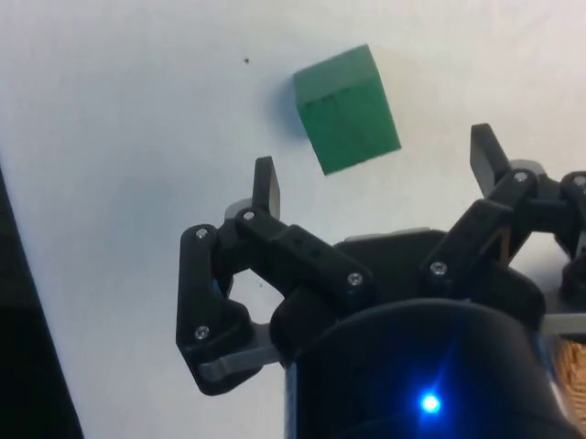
gripper aperture needed for the green block? Answer in a sentence.
I'd put it at 46 mm.
How far is the green block from me, looking through this camera? Tell me briefly.
Close to 301 mm.
